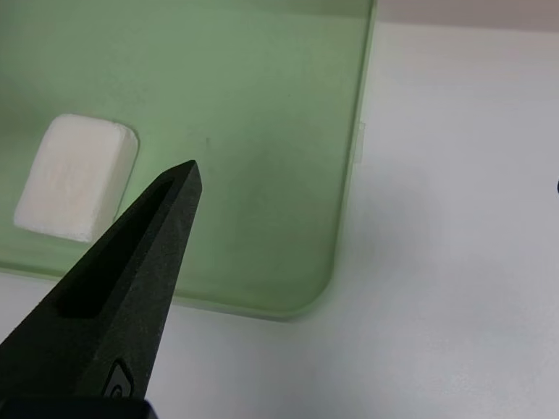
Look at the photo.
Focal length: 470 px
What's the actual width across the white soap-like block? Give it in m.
0.063 m
